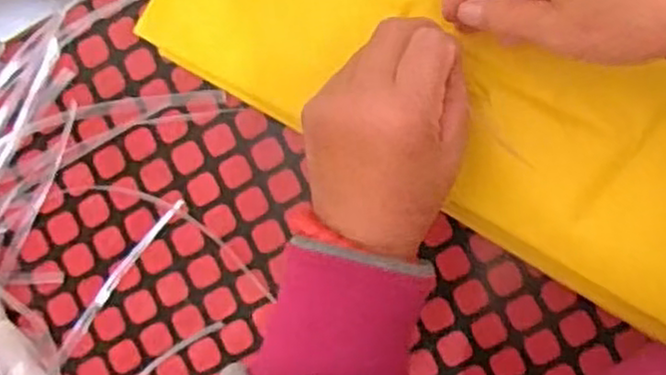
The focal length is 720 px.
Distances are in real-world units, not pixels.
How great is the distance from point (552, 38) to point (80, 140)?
37.6cm

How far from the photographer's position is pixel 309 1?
0.399m

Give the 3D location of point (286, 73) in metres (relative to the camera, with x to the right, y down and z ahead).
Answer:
(-0.024, -0.064, 0.406)

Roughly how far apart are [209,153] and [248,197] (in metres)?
0.041

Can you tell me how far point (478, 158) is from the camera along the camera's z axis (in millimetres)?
379

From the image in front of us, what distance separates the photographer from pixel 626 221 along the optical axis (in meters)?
0.352

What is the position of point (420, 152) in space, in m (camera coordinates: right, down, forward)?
(0.041, -0.017, 0.322)

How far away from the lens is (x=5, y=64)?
57.5cm

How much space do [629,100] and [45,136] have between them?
1.380 feet

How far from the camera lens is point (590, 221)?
0.357 meters

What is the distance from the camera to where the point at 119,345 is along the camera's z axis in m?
0.560

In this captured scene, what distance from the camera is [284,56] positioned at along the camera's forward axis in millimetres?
404

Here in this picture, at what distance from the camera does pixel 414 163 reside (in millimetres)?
324

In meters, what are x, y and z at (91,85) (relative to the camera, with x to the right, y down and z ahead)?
(-0.168, -0.078, 0.556)

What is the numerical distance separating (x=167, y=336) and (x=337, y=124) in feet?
0.898

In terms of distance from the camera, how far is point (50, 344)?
0.569 meters

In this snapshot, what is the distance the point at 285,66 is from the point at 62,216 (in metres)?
0.245

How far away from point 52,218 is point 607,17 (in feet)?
1.418
